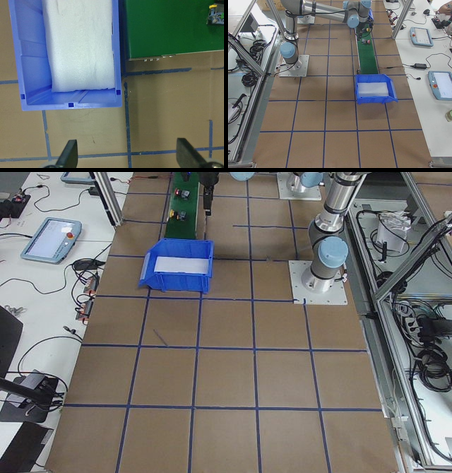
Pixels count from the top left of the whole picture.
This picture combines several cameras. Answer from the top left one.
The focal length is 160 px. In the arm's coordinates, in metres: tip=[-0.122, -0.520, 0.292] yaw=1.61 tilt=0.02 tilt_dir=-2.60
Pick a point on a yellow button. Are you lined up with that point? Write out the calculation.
Yellow button: at (212, 6)
Spot straight below the gripper: (120, 105)
Error right in the picture ~ 0.207 m
Error up in the picture ~ 0.203 m
Picture right, in the arm's axes = (cos(yaw), sin(yaw)) = (cos(1.61), sin(1.61)) = (-0.039, 0.999)
Picture up, in the arm's axes = (-sin(yaw), cos(yaw)) = (-0.999, -0.039)
Move = error right * picture right + error up * picture up = 0.207 * (-0.039, 0.999) + 0.203 * (-0.999, -0.039) = (-0.211, 0.199) m
Goal = tip + move = (-0.122, -0.520) + (-0.211, 0.199) = (-0.333, -0.321) m
Distance to move = sqrt((-0.211)**2 + 0.199**2) = 0.290 m
Lined up (within 0.02 m)? 0.290 >= 0.02, so no
